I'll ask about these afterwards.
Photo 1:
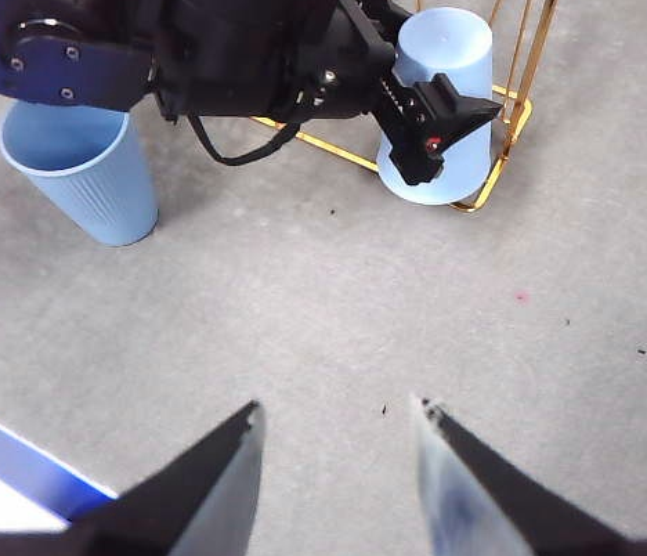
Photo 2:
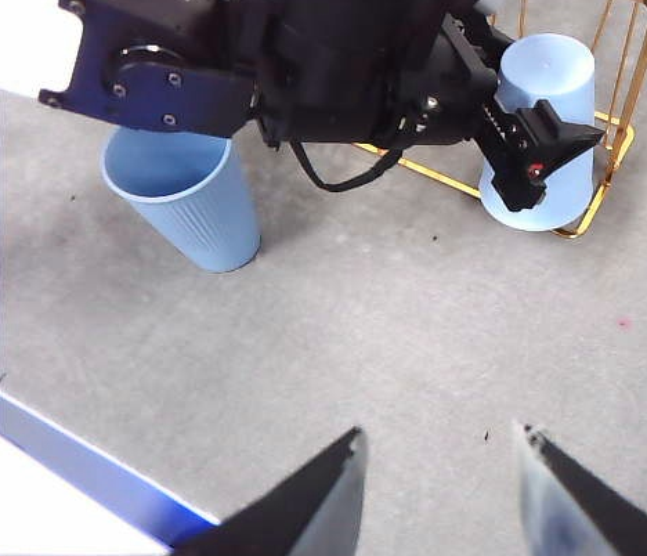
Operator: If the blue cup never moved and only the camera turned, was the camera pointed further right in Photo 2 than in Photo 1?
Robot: no
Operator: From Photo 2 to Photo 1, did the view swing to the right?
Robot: yes
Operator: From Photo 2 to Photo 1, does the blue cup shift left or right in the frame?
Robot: left
